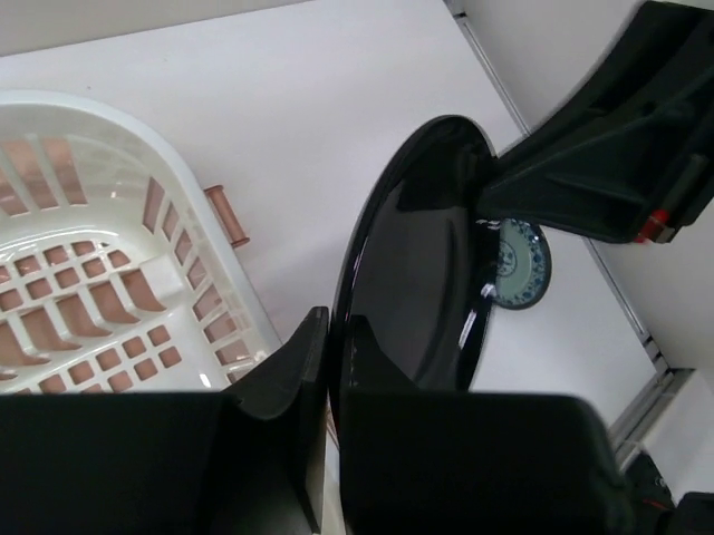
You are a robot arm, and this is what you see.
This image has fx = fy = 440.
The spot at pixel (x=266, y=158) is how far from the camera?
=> around 48.9 cm
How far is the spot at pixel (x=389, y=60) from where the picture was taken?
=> around 59.6 cm
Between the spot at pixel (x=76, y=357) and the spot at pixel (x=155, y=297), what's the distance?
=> around 8.3 cm
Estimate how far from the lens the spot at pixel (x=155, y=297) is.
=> around 36.3 cm
